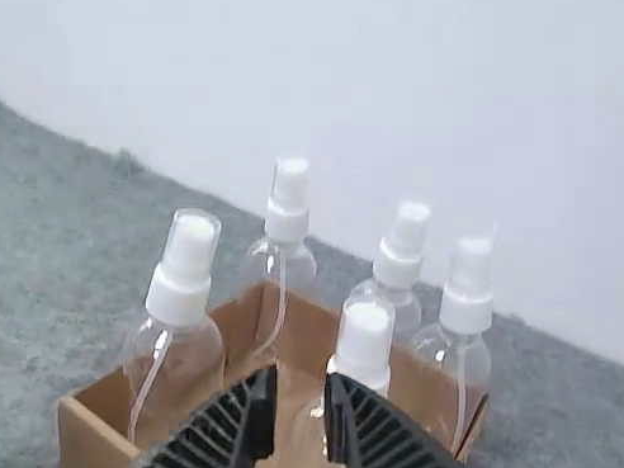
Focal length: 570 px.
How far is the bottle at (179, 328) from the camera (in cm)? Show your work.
Real size: about 3.4 cm
Edges: (135, 328), (217, 328)
Size in the image = 217 - 135 = 82 px
Depth = focal length * real size / size in the image = 570 * 3.4 / 82 = 23.6 cm
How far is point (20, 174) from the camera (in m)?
0.534
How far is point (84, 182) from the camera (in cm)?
54.8
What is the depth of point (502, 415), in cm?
39.0
